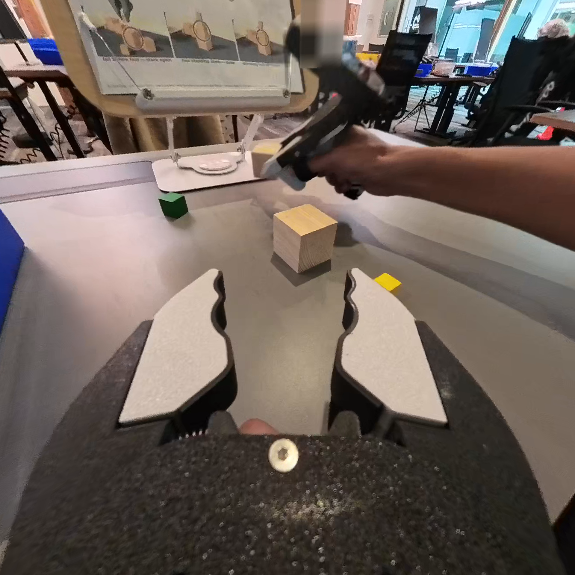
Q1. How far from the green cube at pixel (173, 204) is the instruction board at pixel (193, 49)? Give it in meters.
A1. ~0.201 m

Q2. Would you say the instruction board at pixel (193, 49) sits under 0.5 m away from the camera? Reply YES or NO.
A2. YES.

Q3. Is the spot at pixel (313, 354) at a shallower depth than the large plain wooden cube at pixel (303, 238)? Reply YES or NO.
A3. YES.

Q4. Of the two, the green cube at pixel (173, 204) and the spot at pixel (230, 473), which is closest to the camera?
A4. It looks like the spot at pixel (230, 473) is nearer.

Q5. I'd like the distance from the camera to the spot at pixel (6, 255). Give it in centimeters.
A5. It's about 24.1 cm away.

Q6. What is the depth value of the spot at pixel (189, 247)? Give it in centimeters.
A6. 30.0 cm from the camera.

